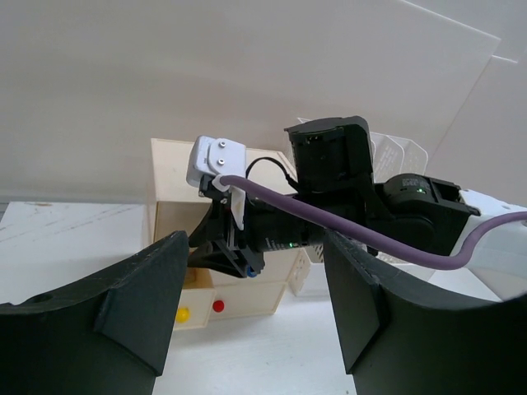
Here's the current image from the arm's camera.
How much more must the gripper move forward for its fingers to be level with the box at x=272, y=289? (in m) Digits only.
0.145

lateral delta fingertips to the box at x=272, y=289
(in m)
0.017 right

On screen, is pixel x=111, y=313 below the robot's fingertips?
yes

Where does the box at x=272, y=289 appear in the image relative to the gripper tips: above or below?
below

